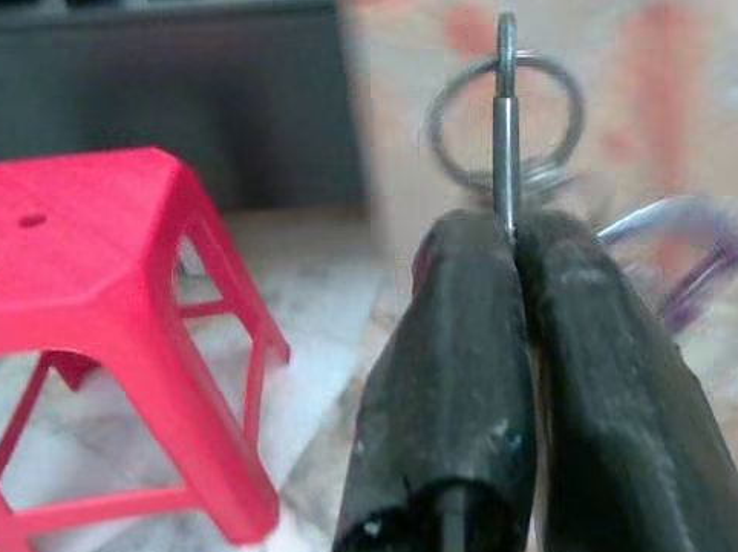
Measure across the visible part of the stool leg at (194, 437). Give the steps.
Real size ≈ 8.0 cm
Edges: (169, 453), (231, 415)
Size in the image = √((231 - 169)² + (453 - 415)²) = 73 px
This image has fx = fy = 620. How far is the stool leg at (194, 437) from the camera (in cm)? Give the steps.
Depth = focal length × real size / size in the image = 620 × 8.0 / 73 = 67.9 cm
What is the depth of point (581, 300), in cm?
6.7
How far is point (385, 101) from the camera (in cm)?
23.2
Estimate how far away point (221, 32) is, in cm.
82.2
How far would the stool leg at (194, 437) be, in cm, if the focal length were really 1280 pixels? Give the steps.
Depth = focal length × real size / size in the image = 1280 × 8.0 / 73 = 140.3 cm
